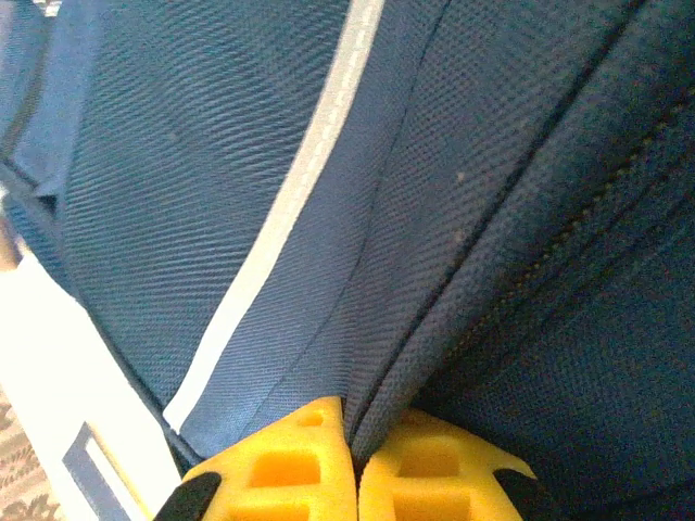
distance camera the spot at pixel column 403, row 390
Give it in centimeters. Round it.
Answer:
6
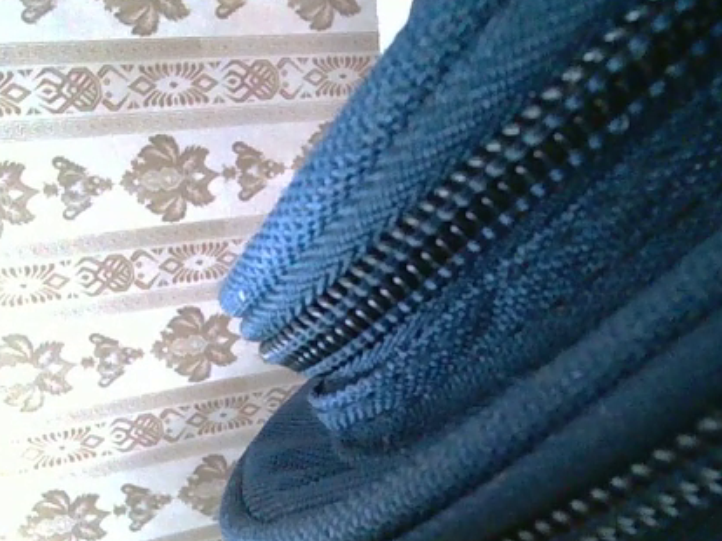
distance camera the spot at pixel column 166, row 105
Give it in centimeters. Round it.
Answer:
55
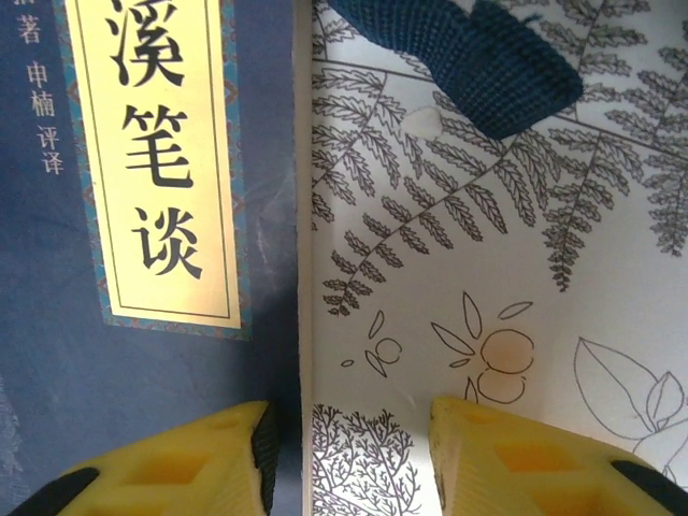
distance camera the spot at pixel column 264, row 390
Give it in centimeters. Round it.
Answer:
9
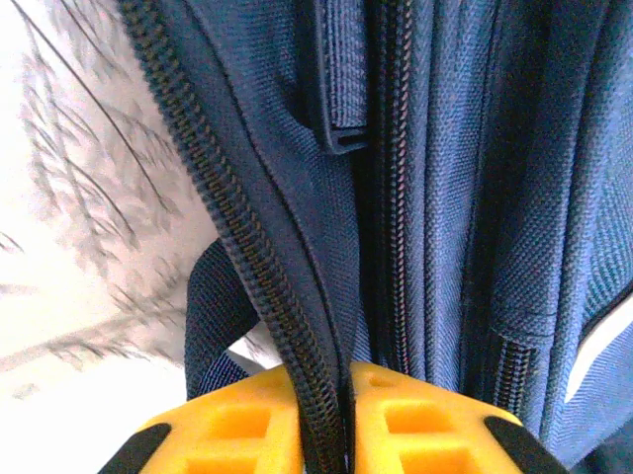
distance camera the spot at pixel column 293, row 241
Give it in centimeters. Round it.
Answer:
7
